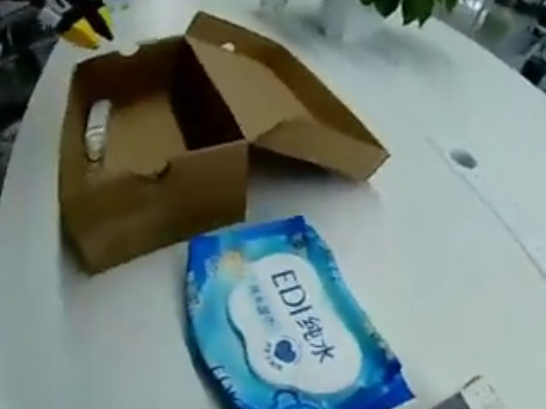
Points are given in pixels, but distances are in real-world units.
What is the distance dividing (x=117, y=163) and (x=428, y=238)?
0.353 metres

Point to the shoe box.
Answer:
(161, 136)

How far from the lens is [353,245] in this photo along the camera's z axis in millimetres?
328

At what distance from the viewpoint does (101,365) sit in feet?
0.782

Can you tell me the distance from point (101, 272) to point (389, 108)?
445 mm

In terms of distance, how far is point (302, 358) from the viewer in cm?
21.4

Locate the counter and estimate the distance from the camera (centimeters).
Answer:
[521,194], 41.8 centimeters

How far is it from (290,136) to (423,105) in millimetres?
372

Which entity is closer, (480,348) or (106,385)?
(106,385)

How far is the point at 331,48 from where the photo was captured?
2.236ft

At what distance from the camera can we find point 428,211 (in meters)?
0.370

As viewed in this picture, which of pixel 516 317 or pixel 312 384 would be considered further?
pixel 516 317

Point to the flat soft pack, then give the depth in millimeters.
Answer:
(290, 341), 222 millimeters

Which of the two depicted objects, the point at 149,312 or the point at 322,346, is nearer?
the point at 322,346

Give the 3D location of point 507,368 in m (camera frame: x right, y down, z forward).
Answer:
(0.200, 0.137, 0.241)

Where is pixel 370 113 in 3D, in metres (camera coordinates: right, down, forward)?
(0.133, -0.135, 0.504)

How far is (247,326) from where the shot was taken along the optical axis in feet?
0.753

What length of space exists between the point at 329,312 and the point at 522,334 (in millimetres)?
200

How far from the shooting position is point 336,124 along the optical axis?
0.422 meters

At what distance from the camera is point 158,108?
0.476 meters
